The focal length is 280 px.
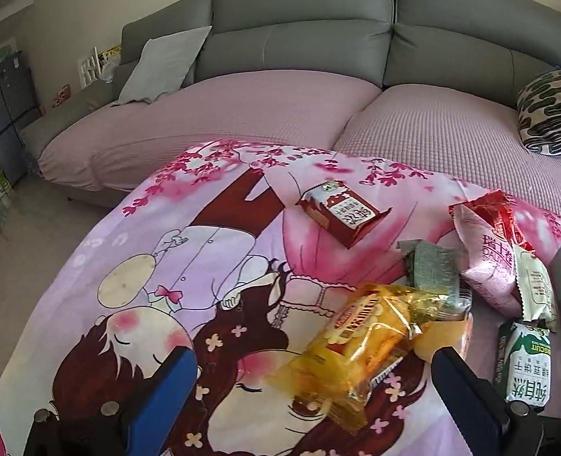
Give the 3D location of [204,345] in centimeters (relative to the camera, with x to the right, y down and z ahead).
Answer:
(-6.0, 8.6, 19.3)

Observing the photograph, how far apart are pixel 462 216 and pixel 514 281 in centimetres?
6.4

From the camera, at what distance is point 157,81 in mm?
966

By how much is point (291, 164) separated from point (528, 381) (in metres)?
0.337

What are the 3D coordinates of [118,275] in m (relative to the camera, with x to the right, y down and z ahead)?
(-0.162, 0.040, 0.242)

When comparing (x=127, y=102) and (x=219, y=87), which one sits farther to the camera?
(x=127, y=102)

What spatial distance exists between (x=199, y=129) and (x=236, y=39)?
0.645 metres

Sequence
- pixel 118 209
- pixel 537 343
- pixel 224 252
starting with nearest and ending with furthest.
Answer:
1. pixel 537 343
2. pixel 224 252
3. pixel 118 209

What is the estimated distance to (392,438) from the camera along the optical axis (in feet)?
0.412

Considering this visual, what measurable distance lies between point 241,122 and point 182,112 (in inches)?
9.57

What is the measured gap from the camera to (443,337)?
0.142 meters

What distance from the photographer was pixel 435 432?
4.77 inches

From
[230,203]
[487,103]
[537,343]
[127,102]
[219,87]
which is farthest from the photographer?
[127,102]

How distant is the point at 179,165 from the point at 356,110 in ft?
1.401

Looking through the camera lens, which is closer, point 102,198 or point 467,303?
point 467,303

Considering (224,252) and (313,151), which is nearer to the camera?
(224,252)

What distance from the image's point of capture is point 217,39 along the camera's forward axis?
38.01 inches

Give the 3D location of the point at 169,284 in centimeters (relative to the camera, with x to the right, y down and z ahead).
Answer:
(-9.7, 4.6, 22.6)

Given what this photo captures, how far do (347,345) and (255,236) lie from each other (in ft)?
0.474

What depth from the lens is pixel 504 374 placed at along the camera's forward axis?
12.2 cm

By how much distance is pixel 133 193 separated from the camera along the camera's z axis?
1.137ft

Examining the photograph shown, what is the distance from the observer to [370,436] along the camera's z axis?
0.427 feet

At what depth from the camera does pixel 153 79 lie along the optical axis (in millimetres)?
968
